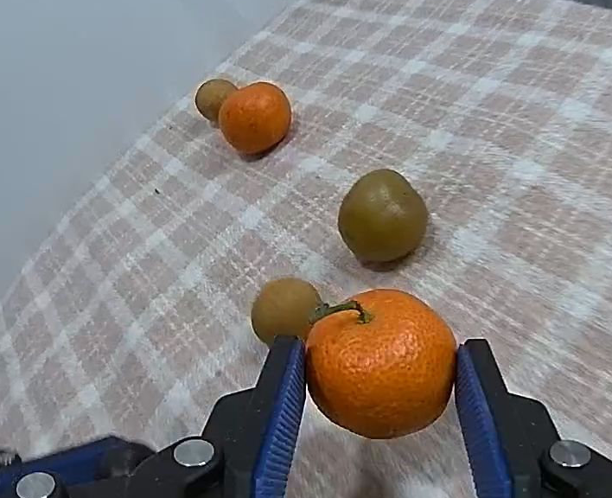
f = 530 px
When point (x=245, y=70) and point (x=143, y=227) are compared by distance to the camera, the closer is point (x=143, y=227).
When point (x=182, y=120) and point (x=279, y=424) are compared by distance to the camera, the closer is point (x=279, y=424).
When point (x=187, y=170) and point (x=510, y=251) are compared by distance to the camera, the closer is point (x=510, y=251).
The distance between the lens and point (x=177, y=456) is 7.9 cm.
